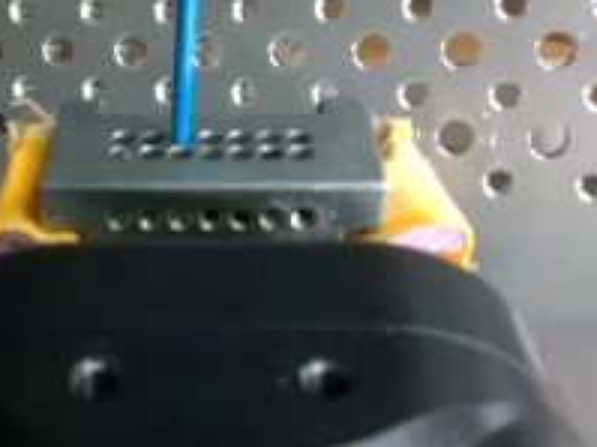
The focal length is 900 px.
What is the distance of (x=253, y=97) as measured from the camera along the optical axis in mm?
223

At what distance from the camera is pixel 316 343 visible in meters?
0.08

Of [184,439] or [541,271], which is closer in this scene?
[184,439]

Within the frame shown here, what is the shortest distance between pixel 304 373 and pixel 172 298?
0.049ft

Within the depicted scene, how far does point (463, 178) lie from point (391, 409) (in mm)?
150

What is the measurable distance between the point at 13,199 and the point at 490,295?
0.06 metres

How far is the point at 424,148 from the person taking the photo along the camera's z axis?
0.22 meters

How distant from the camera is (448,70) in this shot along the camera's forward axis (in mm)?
213

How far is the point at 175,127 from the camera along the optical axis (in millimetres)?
120

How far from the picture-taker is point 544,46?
209mm

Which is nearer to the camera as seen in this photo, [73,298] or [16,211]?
[73,298]

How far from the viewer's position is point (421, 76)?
0.702ft

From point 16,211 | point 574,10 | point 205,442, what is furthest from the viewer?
point 574,10

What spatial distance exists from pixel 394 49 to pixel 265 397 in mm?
154

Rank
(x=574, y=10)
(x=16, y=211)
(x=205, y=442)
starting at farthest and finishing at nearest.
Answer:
(x=574, y=10)
(x=16, y=211)
(x=205, y=442)

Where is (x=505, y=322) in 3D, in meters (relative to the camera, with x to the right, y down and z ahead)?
(0.019, 0.009, 0.089)

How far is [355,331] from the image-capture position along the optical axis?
79mm

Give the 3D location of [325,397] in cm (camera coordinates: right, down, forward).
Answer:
(0.2, 1.5, 7.7)

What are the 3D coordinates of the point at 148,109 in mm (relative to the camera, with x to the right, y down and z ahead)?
(-38, -29, 226)

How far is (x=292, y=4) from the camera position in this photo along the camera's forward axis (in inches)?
8.47

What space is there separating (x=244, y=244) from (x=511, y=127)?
0.446ft

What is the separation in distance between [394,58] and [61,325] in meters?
0.15

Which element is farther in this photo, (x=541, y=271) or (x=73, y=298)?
(x=541, y=271)
